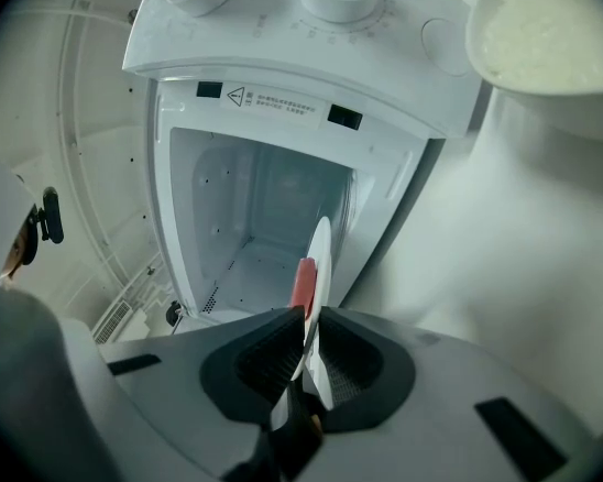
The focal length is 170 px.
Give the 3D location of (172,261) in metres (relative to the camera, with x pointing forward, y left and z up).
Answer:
(0.186, 0.167, -0.029)

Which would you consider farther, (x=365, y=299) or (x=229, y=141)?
(x=229, y=141)

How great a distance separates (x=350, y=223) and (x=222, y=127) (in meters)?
0.131

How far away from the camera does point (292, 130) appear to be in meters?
0.099

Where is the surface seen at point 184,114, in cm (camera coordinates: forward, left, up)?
(9.4, 9.4, 9.6)

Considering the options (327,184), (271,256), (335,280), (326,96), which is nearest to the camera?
(326,96)

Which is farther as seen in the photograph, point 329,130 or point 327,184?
point 327,184

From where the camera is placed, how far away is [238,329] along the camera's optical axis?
0.074m

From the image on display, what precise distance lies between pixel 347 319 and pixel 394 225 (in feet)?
0.372

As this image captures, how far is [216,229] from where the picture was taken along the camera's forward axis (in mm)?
299

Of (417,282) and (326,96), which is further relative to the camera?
(417,282)

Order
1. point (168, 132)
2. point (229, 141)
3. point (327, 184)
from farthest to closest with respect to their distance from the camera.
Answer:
point (327, 184)
point (229, 141)
point (168, 132)

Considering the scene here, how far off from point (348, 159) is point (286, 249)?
36.7 centimetres

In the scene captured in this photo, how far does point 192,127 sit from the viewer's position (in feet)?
0.328

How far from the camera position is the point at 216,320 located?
256 mm

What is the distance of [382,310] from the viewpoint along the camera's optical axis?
143mm

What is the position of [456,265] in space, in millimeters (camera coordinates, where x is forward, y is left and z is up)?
(78, -94, -17)

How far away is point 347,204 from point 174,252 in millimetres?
207

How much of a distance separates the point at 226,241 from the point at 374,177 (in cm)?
32.4

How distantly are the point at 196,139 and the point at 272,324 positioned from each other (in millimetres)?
179

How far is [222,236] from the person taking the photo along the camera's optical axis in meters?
0.329

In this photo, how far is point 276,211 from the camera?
0.402 meters

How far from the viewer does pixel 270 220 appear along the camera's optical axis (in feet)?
1.371
